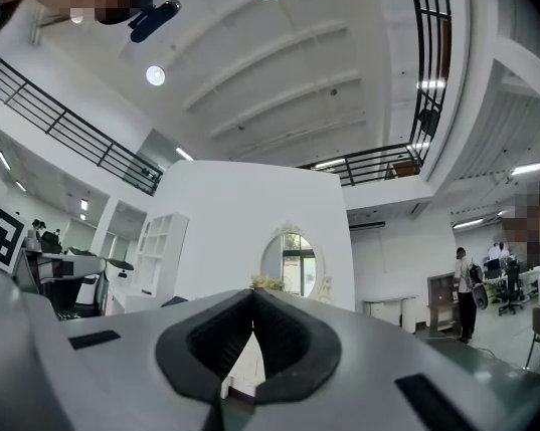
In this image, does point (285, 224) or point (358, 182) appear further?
point (358, 182)

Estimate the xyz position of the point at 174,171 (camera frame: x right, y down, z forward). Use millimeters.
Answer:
(-2133, -1007, 2959)

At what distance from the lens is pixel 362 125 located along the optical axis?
437.6cm

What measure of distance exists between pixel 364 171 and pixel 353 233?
1427 mm

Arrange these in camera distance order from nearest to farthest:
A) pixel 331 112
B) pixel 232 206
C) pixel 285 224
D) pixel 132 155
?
pixel 285 224, pixel 232 206, pixel 132 155, pixel 331 112

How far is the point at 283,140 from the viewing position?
5092mm

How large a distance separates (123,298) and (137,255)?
1085 millimetres

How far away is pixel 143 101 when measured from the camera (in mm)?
2817

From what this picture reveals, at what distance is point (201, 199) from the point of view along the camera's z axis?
2000 millimetres

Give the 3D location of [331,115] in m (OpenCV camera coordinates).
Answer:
(2.017, -3.197, 4.231)

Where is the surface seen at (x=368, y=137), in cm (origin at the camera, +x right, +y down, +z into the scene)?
(353.0, -274.3, 460.3)

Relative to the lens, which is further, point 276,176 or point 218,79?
point 218,79

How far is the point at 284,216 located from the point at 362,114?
517.5cm

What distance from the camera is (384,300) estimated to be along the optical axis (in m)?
2.30

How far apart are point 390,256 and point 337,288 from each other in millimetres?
2964

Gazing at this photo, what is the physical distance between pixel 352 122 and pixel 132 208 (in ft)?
22.20

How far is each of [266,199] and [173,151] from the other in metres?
4.60

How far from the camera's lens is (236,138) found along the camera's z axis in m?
5.15

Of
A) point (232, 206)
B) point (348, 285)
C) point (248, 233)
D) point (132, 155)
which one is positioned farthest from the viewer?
point (132, 155)

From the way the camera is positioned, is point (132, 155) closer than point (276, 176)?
No

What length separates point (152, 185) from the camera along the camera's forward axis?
3.23 m

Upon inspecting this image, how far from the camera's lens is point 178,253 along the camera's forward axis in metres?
1.74

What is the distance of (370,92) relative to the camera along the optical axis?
3.16 metres
